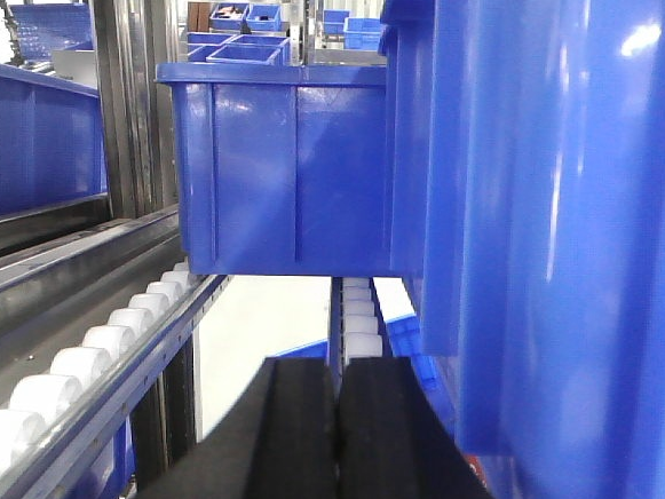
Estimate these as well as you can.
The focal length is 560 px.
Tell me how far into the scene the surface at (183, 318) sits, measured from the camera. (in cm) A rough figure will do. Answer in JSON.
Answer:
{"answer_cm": 48}
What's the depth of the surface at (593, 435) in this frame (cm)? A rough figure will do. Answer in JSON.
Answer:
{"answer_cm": 15}
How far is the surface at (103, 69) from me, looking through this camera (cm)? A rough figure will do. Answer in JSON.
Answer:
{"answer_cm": 82}
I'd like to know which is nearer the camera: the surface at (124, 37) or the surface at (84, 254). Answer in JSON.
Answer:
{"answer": "surface at (84, 254)"}
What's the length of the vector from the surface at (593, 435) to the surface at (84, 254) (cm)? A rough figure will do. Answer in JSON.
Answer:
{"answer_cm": 48}
